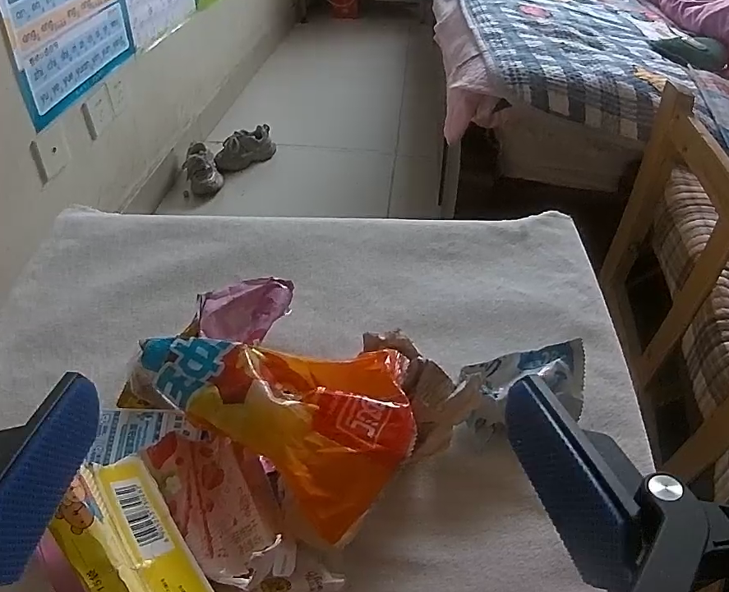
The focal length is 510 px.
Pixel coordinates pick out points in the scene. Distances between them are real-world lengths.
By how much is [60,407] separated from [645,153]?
0.737 meters

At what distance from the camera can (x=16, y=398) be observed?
0.318 m

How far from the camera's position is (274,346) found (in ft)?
1.218

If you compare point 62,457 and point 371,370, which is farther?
point 371,370

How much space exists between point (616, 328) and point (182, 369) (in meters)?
0.666

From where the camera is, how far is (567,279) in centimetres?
42.3

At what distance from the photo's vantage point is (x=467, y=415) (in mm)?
287

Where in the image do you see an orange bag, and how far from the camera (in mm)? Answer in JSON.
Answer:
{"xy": [326, 428], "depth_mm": 233}

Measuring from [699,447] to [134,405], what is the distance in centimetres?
53.4

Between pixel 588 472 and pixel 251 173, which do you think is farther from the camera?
pixel 251 173

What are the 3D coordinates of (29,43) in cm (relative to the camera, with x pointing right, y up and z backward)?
(-57.5, 43.1, -65.0)

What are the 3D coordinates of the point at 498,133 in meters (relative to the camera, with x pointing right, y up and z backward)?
(0.194, 0.224, -0.672)

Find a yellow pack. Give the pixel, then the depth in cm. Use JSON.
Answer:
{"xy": [145, 559], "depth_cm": 17.0}

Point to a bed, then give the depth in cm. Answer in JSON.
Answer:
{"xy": [614, 42], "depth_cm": 81.6}

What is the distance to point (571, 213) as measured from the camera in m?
0.764

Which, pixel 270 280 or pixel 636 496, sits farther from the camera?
pixel 270 280

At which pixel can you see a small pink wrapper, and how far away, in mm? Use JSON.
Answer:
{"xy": [244, 305], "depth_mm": 317}

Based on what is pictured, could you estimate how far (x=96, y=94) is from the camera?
2.920ft

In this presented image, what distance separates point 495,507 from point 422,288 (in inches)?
7.47

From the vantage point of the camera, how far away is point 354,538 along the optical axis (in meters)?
0.275

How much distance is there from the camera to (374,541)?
273 mm
